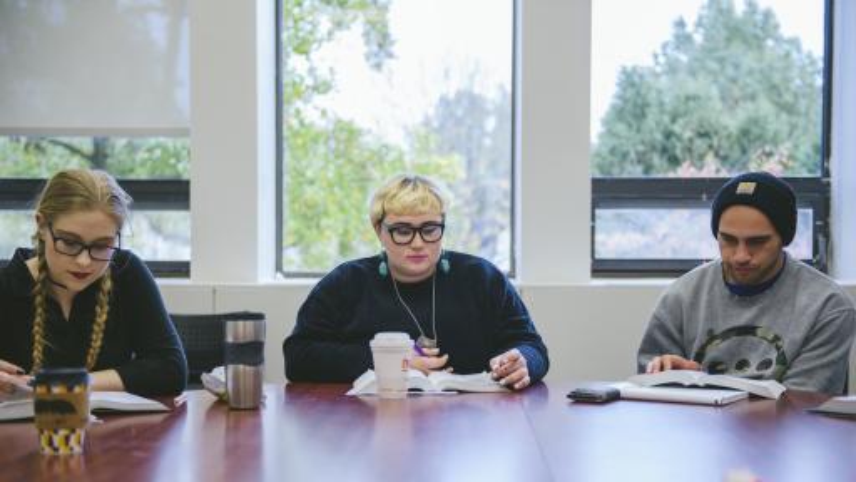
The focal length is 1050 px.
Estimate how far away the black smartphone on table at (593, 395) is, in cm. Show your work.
Edge pixels: (566, 395), (620, 395)
Physical span ≈ 13.0 cm
Span in pixels = 620 − 566 = 54 px
Depth = focal length × physical span ÷ span in pixels = 1050 × 13.0 ÷ 54 = 252.8 cm
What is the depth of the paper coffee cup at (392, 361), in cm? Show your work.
Edge pixels: (392, 332), (392, 397)
Physical span ≈ 15.8 cm
Span in pixels = 397 − 332 = 65 px
Depth = focal length × physical span ÷ span in pixels = 1050 × 15.8 ÷ 65 = 255.2 cm
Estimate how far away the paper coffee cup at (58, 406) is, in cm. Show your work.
Edge pixels: (60, 368), (64, 455)
Physical span ≈ 15.0 cm
Span in pixels = √((64 − 60)² + (455 − 368)²) = 87 px
Depth = focal length × physical span ÷ span in pixels = 1050 × 15.0 ÷ 87 = 181.0 cm
